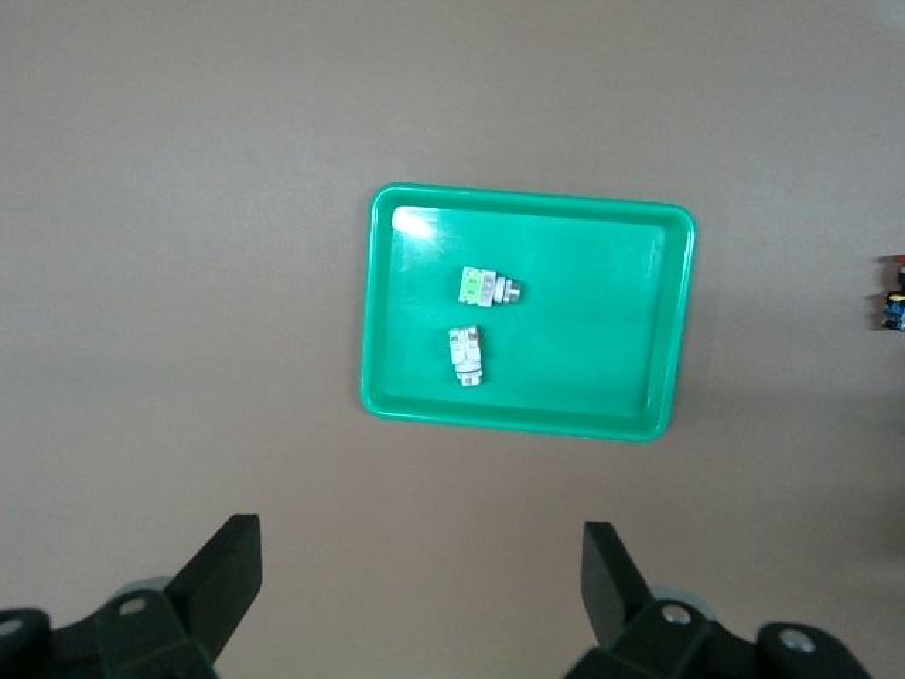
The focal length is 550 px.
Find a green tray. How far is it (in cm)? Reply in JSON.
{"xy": [583, 354], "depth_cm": 60.9}
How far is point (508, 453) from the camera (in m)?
0.633
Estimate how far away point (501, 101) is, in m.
0.569
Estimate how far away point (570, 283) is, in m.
0.597
